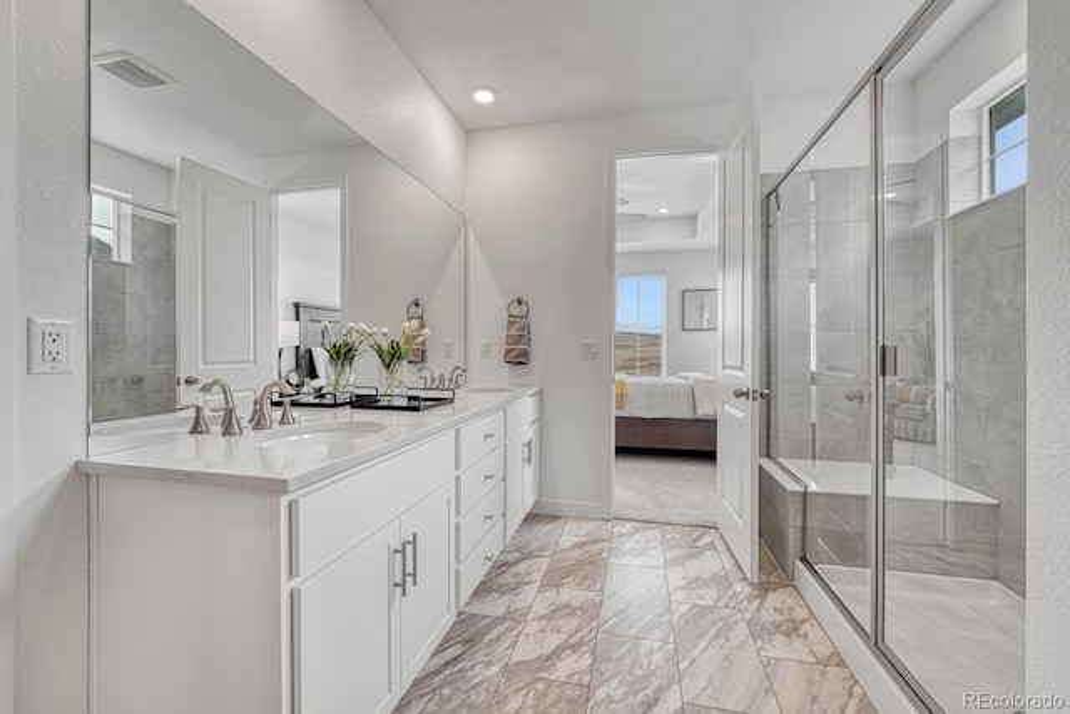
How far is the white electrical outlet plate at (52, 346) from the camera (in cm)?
99.3
